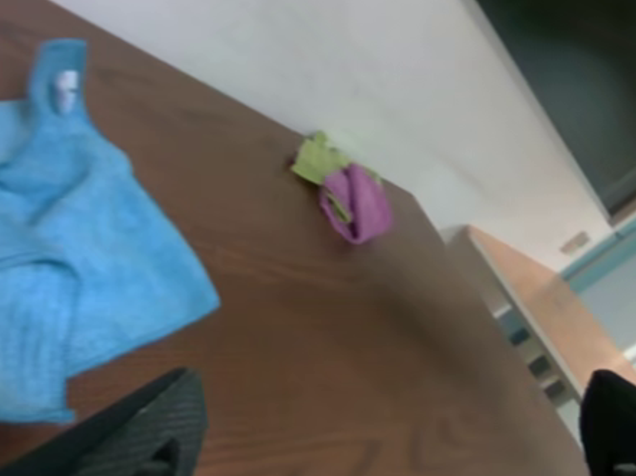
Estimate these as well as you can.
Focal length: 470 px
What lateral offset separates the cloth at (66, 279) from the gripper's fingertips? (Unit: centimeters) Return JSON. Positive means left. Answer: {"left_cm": 19.1}
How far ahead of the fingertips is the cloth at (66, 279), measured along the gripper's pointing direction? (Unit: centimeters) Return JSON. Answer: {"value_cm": 16.2}
